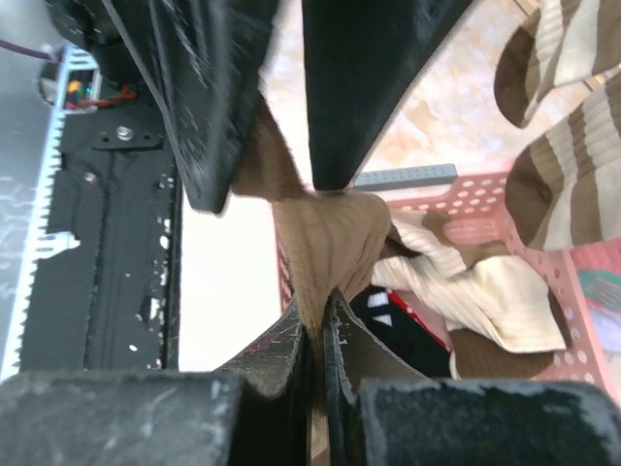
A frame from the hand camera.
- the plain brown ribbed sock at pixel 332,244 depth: 5.1 inches
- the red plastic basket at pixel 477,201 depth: 13.7 inches
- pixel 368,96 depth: 4.5 inches
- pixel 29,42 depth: 18.7 inches
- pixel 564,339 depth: 11.1 inches
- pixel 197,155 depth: 3.9 inches
